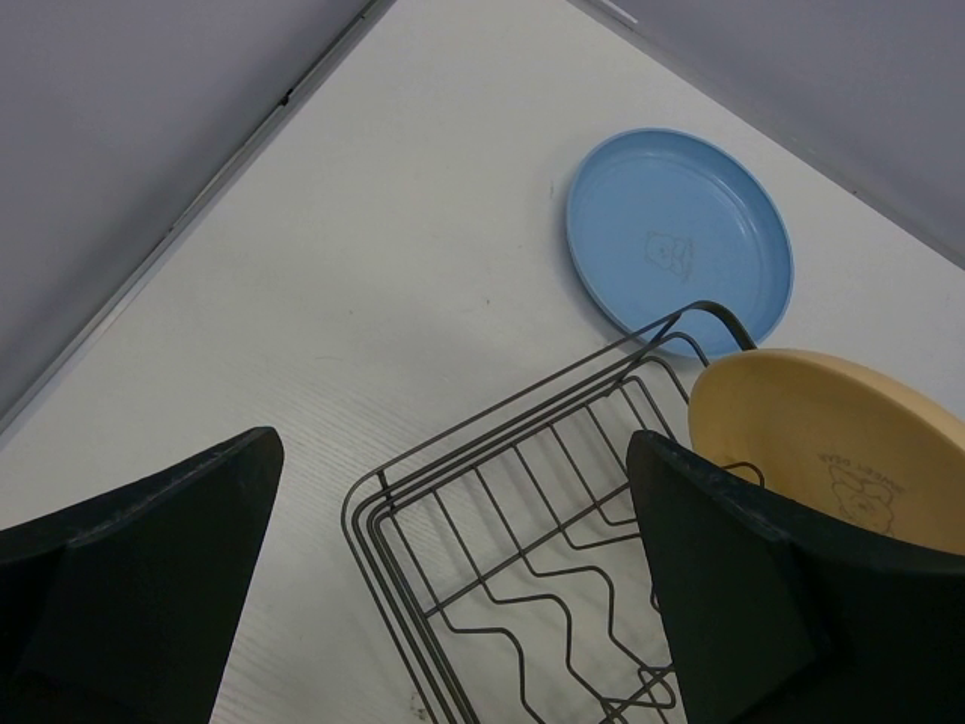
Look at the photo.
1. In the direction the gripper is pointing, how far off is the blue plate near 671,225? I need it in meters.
The blue plate near 671,225 is 0.321 m ahead.
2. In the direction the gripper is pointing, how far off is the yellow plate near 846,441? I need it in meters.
The yellow plate near 846,441 is 0.067 m ahead.
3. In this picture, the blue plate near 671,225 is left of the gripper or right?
Right for the blue plate near 671,225.
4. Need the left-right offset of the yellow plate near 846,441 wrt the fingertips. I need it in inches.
Close to 7.0 in right.
